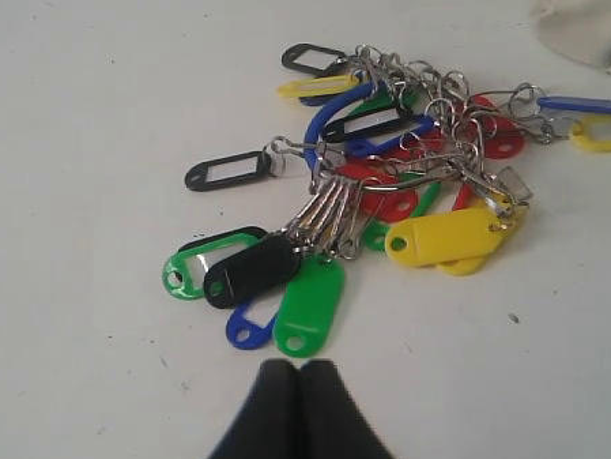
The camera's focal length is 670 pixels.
[request] Figure out whether the point at (34, 10) or the point at (543, 296) is nearer the camera.
[reply] The point at (543, 296)
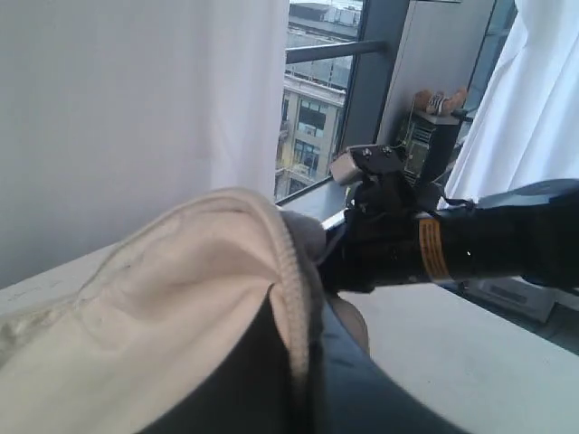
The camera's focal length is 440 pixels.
[request] Figure out whether the point at (527, 226) or the point at (53, 142) is nearer the camera.
[reply] The point at (527, 226)
